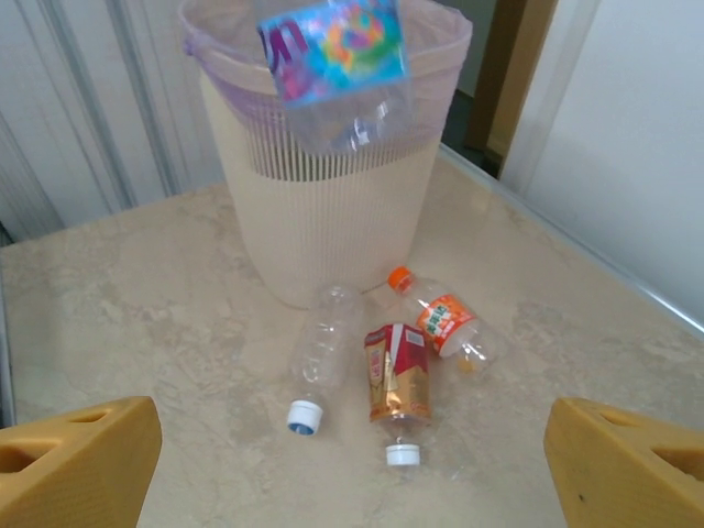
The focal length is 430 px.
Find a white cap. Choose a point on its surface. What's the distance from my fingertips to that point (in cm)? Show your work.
Where the fingertips would meet: pixel (352, 417), depth: about 9.4 cm
White cap: pixel (304, 415), depth: about 39.8 cm
Forward = object depth - fingertip depth = 39.8 - 9.4 = 30.4 cm
Right of the fingertips: about -4.2 cm
Down from the fingertips: about 10.8 cm
Straight-line distance = sqrt(forward^2 + right^2 + down^2) = sqrt(30.4^2 + (-4.2)^2 + 10.8^2) = 32.5 cm
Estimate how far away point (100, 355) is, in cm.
48.3
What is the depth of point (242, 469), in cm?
40.2
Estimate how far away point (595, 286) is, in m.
0.58
